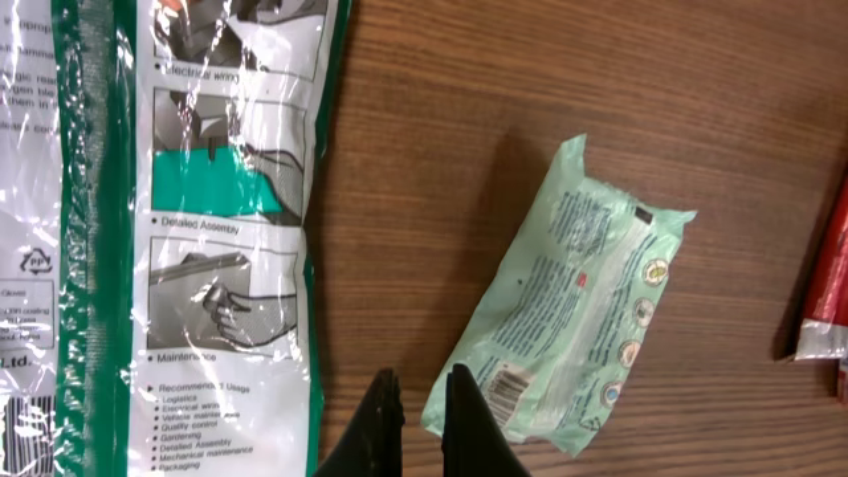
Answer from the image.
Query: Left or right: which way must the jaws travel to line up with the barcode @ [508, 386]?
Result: right
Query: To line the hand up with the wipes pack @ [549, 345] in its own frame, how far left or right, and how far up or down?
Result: right by 5.0 cm and down by 4.0 cm
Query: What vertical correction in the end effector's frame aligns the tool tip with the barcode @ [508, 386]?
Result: down by 5.6 cm
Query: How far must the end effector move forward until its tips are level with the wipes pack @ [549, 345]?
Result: ~6.4 cm
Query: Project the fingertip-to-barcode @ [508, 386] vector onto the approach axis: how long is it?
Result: ~5.8 cm
